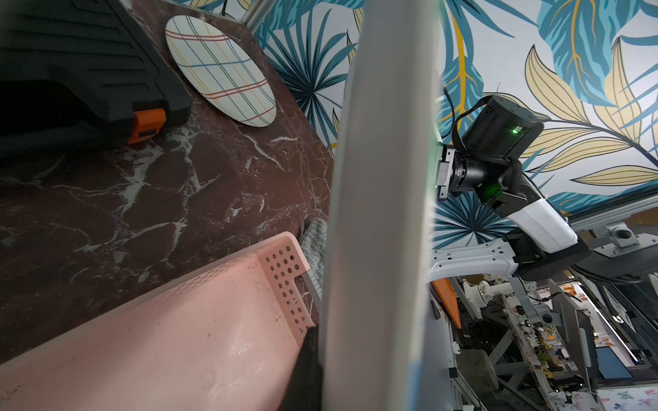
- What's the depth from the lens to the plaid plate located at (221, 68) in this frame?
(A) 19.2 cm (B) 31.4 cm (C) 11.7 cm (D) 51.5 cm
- (D)
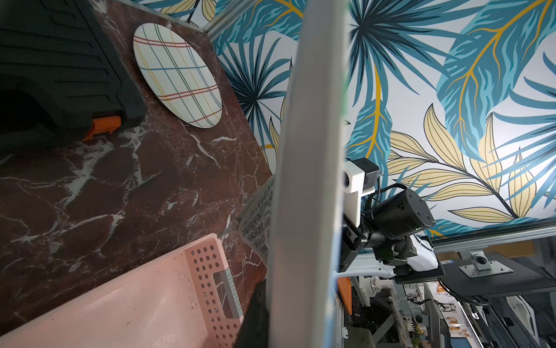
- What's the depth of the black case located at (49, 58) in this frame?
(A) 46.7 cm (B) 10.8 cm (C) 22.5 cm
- (C)
